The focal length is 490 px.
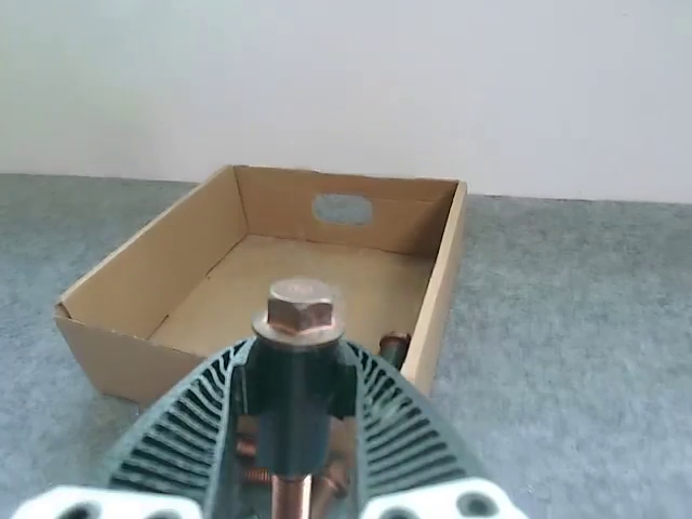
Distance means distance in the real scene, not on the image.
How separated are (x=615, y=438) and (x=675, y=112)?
265mm

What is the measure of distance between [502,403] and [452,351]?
4.3 cm

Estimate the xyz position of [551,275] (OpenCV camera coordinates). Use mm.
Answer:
(150, 16, 344)

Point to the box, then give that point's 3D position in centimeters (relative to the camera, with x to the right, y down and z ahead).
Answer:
(141, 357), at (-9.1, 4.9, 22.8)

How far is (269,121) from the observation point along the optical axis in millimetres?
456

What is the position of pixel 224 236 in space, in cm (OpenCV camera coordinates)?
(-8.8, -1.2, 38.0)

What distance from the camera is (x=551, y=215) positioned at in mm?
412

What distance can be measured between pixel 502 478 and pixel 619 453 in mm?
57

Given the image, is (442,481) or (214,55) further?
(214,55)

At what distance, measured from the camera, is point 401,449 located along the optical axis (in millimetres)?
87

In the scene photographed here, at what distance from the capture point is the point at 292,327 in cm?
11.0

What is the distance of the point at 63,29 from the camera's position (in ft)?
1.50

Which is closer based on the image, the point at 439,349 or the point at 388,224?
the point at 439,349

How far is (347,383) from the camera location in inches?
4.46

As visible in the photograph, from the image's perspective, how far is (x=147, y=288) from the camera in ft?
1.00

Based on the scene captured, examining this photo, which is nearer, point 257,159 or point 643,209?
point 643,209

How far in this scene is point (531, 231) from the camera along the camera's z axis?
1.291 ft

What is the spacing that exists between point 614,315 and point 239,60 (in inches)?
13.94

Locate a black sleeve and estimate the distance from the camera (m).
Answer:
[294, 409], 0.112 m
